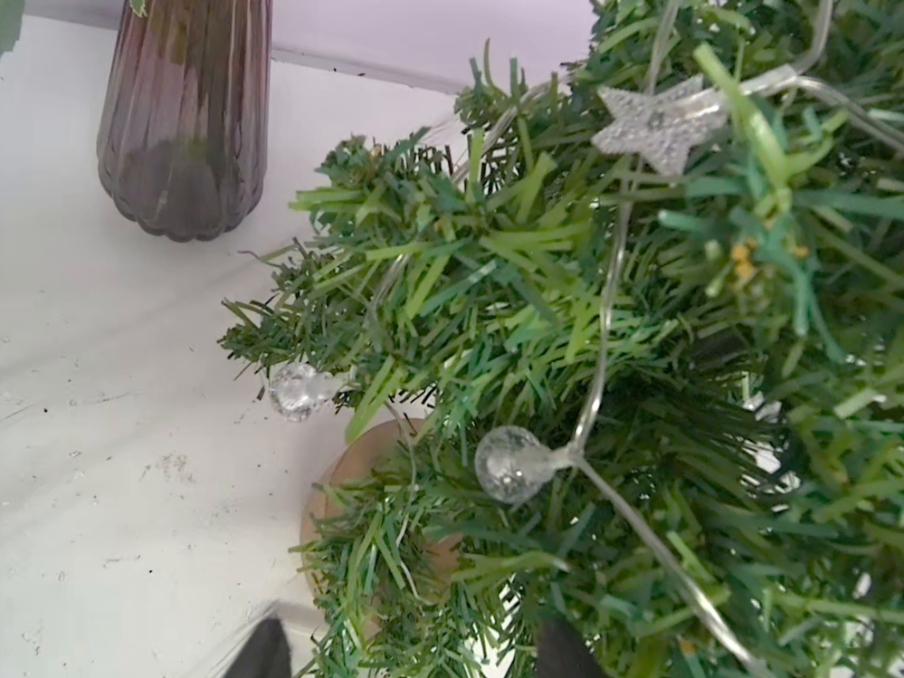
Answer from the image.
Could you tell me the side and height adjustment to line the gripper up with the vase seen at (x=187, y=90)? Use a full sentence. The horizontal and vertical correction to target the vase seen at (x=187, y=90) is 12.0 cm left and 3.9 cm up.
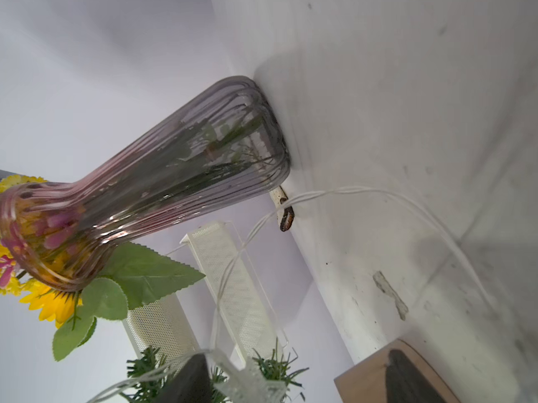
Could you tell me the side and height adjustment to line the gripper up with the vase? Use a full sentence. The horizontal and vertical correction to target the vase is 7.1 cm left and 1.7 cm up.
